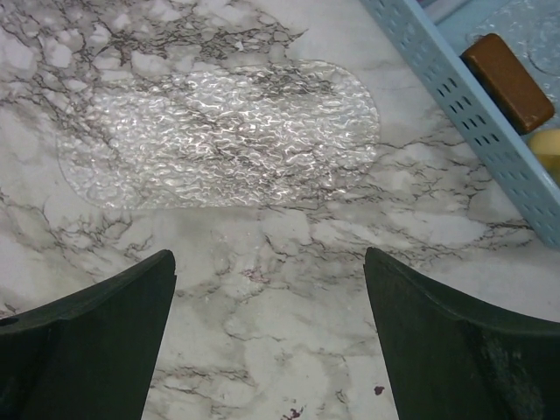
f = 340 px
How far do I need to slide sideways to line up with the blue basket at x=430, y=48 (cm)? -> 9.6 right
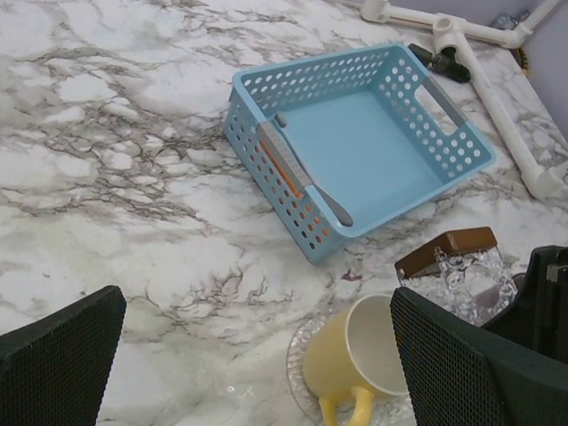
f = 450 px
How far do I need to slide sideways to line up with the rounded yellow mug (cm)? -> 6.3 right
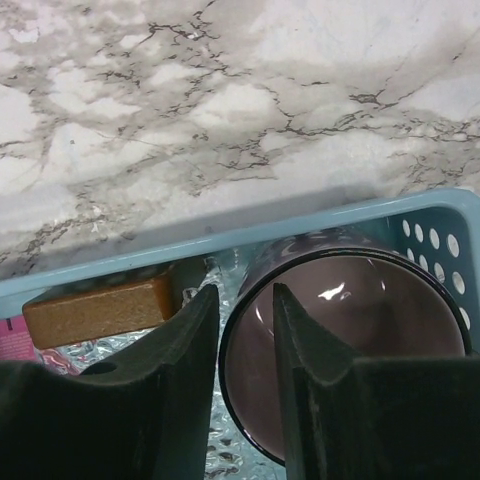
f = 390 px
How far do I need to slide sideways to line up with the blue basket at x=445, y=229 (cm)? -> 7.6 right
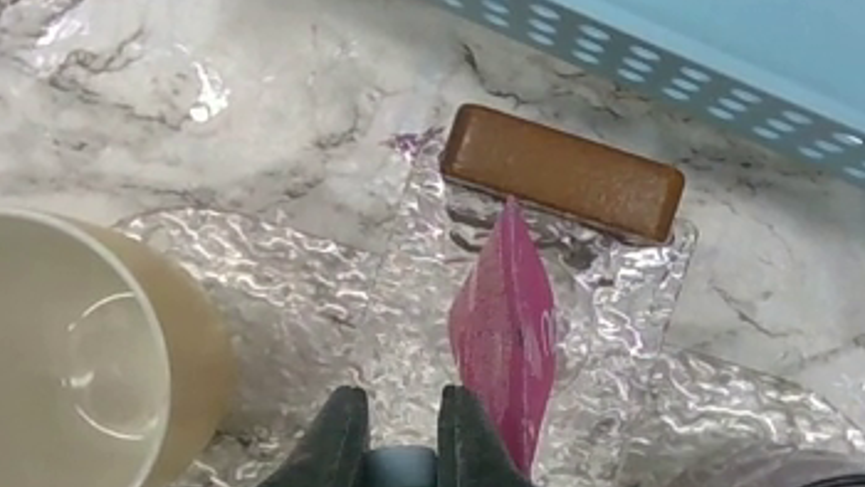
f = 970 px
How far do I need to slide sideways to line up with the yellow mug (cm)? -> 12.2 left
